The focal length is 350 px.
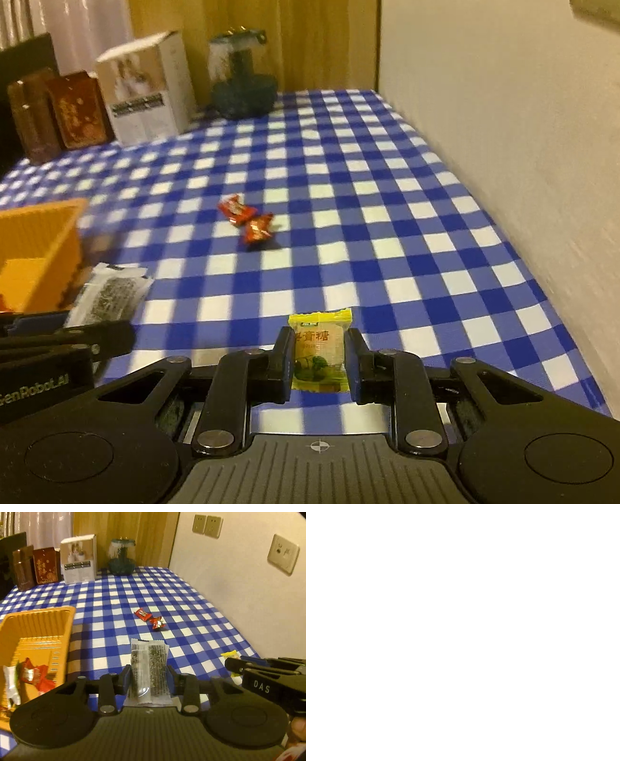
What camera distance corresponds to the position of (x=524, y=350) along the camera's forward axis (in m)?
0.243

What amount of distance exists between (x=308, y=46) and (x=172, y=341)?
2.066 feet

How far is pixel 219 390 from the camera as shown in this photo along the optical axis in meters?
0.074

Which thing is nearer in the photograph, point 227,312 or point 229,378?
point 229,378

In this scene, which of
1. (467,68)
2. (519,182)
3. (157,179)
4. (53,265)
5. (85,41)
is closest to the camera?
(53,265)

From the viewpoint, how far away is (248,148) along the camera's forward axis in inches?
20.89

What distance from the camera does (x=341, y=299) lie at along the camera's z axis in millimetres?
301

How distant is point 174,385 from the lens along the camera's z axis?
75 millimetres

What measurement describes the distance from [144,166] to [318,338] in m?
0.496

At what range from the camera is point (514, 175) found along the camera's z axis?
320 millimetres

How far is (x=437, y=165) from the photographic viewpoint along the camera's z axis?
455 millimetres

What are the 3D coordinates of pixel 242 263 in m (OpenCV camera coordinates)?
(-0.066, 0.012, 0.343)

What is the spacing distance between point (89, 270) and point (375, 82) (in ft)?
2.179

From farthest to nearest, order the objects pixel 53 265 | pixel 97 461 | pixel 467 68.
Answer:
1. pixel 467 68
2. pixel 53 265
3. pixel 97 461

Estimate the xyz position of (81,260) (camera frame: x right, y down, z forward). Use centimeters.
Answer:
(-27.5, 1.0, 36.4)

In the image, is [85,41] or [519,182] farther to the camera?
[85,41]

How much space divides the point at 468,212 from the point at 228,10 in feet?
1.914

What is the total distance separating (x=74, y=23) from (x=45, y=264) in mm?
1556

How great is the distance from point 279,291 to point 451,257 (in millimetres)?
169

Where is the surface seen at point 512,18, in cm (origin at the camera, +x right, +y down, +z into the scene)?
(19.9, -23.1, 25.3)

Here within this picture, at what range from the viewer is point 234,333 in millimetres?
281

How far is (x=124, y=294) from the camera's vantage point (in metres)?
0.185

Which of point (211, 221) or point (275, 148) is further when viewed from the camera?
point (275, 148)
